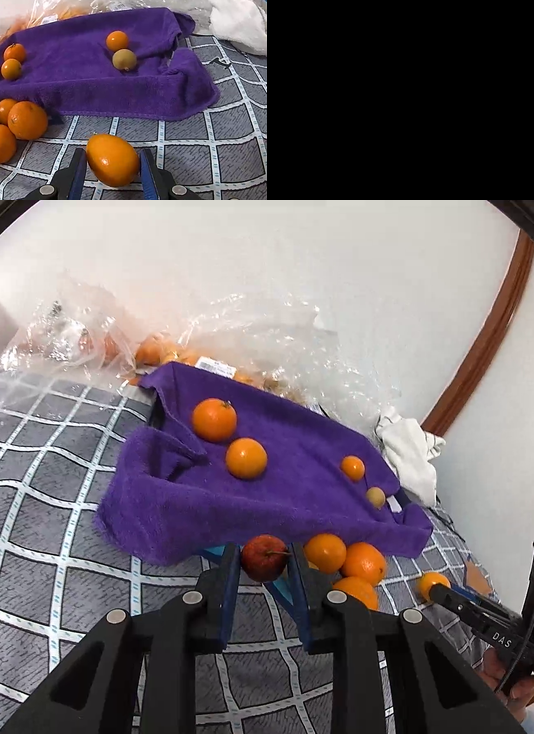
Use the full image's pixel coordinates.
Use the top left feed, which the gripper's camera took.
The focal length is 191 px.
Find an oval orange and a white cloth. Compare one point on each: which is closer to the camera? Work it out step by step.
Oval orange: pixel (112, 160), depth ≈ 10.9 cm
White cloth: pixel (248, 13), depth ≈ 18.0 cm
Depths: 10.9 < 18.0
Closer: oval orange
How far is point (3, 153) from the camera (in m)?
0.157
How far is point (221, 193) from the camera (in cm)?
10.6
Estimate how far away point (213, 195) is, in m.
0.108
